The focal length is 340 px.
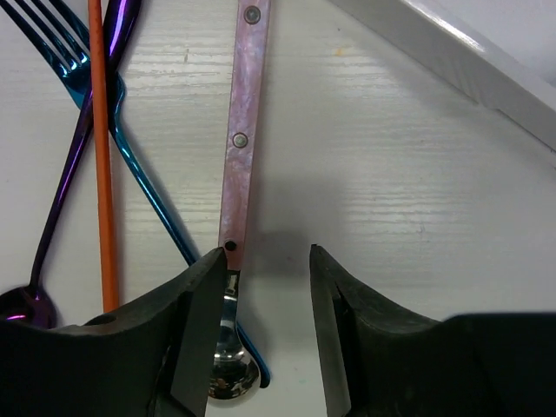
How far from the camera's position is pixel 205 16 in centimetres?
13.4

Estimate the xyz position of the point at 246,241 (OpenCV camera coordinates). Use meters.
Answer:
(-0.016, 0.015, 0.164)

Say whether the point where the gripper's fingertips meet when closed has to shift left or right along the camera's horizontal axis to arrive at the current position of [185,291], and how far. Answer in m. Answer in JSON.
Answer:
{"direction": "left", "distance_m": 0.021}

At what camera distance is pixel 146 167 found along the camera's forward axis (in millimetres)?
155

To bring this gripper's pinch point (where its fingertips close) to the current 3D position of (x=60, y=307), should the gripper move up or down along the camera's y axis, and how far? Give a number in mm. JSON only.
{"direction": "down", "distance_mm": 33}

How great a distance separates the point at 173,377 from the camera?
0.07 metres

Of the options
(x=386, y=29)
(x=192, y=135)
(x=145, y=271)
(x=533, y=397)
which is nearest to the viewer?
(x=533, y=397)

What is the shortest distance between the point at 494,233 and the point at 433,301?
43mm

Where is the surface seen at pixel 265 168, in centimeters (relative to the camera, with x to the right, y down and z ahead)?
(-0.6, -1.9, 15.2)

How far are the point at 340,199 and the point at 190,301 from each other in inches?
3.46

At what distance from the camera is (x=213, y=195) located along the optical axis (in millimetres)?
158

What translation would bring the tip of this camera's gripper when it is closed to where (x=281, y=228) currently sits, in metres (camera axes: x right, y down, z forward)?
(0.006, -0.011, 0.012)

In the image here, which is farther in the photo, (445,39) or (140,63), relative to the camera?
(140,63)

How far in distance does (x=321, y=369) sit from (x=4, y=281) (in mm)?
179

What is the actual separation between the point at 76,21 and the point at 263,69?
0.08 meters

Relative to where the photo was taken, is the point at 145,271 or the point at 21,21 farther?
the point at 145,271

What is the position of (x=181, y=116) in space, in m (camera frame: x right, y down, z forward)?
(-0.042, -0.040, 0.147)

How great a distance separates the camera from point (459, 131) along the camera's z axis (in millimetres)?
143

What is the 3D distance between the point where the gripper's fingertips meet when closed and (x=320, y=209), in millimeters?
32

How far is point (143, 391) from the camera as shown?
0.06 m

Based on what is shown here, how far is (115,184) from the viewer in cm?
15.8

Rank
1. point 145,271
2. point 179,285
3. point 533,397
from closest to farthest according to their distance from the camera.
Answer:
1. point 533,397
2. point 179,285
3. point 145,271

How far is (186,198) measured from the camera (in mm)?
159

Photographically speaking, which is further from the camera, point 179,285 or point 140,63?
point 140,63

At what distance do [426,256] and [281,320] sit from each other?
7.9 centimetres

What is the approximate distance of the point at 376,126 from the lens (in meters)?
0.14

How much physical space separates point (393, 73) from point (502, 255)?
99 millimetres
